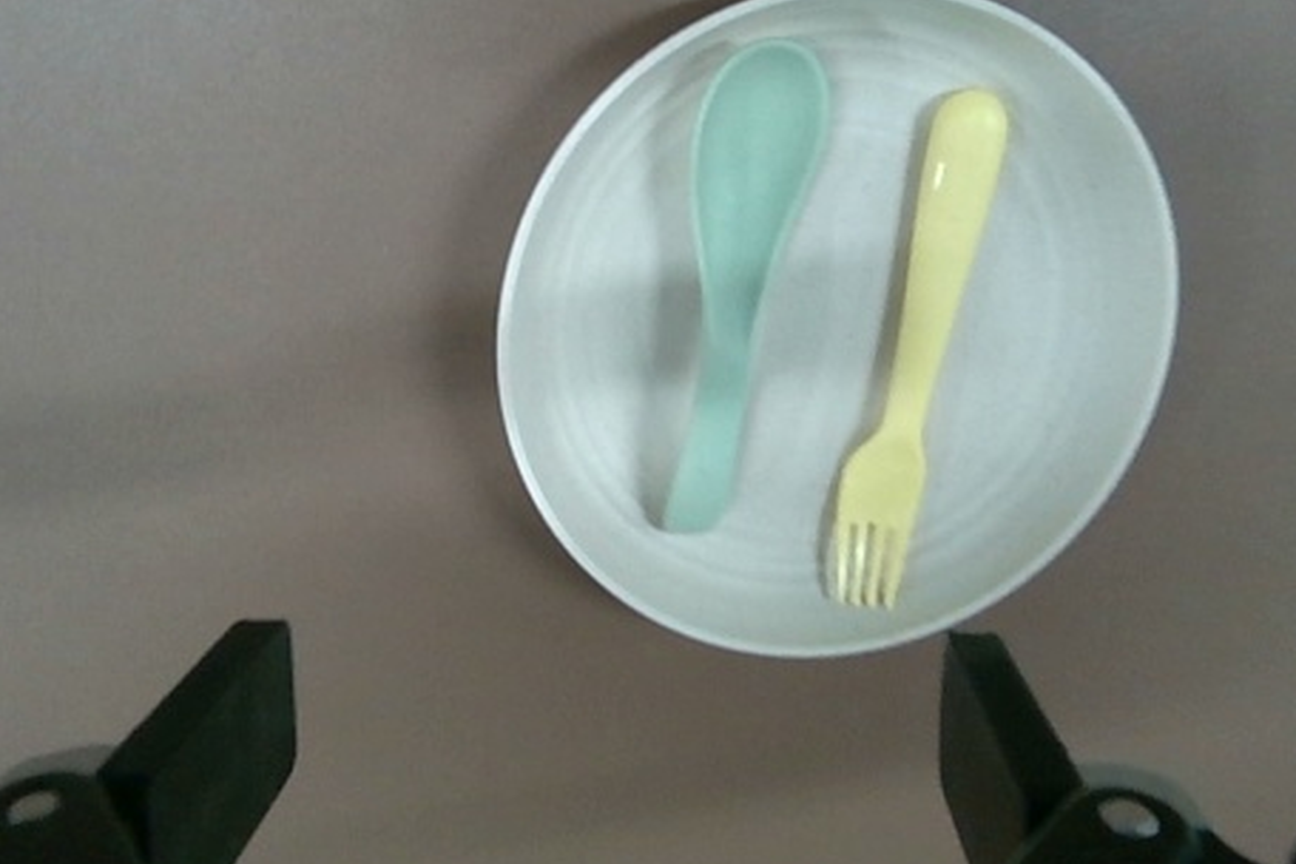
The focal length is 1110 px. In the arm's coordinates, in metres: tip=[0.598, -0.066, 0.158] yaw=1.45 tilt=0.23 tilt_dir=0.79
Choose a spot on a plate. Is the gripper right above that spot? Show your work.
Plate: pixel (1061, 342)
Where the gripper would land: (550, 375)
Offset right in the picture ≈ 0.159 m
Offset up in the picture ≈ -0.003 m
Picture right, in the arm's axes = (cos(yaw), sin(yaw)) = (cos(1.45), sin(1.45)) = (0.121, 0.993)
Picture up, in the arm's axes = (-sin(yaw), cos(yaw)) = (-0.993, 0.121)
Move = offset right · picture right + offset up · picture up = 0.159 · (0.121, 0.993) + (-0.003) · (-0.993, 0.121) = (0.022, 0.158) m
New position = tip + move = (0.598, -0.066) + (0.022, 0.158) = (0.620, 0.092) m
Length of the move = √(0.022² + 0.158²) = 0.160 m
Lined up (within 0.02 m)? 0.160 ≥ 0.02, so no
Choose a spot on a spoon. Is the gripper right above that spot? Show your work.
Spoon: pixel (757, 137)
Where the gripper would land: (550, 375)
Offset right in the picture ≈ 0.058 m
Offset up in the picture ≈ 0.065 m
Picture right, in the arm's axes = (cos(yaw), sin(yaw)) = (cos(1.45), sin(1.45)) = (0.121, 0.993)
Picture up, in the arm's axes = (-sin(yaw), cos(yaw)) = (-0.993, 0.121)
Move = offset right · picture right + offset up · picture up = 0.058 · (0.121, 0.993) + 0.065 · (-0.993, 0.121) = (-0.058, 0.065) m
New position = tip + move = (0.598, -0.066) + (-0.058, 0.065) = (0.540, -0.001) m
Length of the move = √((-0.058)² + 0.065²) = 0.087 m
Lined up (within 0.02 m)? 0.087 ≥ 0.02, so no
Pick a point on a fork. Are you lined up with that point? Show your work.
Fork: pixel (885, 476)
Where the gripper would land: (550, 375)
Offset right in the picture ≈ 0.101 m
Offset up in the picture ≈ -0.041 m
Picture right, in the arm's axes = (cos(yaw), sin(yaw)) = (cos(1.45), sin(1.45)) = (0.121, 0.993)
Picture up, in the arm's axes = (-sin(yaw), cos(yaw)) = (-0.993, 0.121)
Move = offset right · picture right + offset up · picture up = 0.101 · (0.121, 0.993) + (-0.041) · (-0.993, 0.121) = (0.053, 0.095) m
New position = tip + move = (0.598, -0.066) + (0.053, 0.095) = (0.651, 0.029) m
Length of the move = √(0.053² + 0.095²) = 0.109 m
Lined up (within 0.02 m)? 0.109 ≥ 0.02, so no
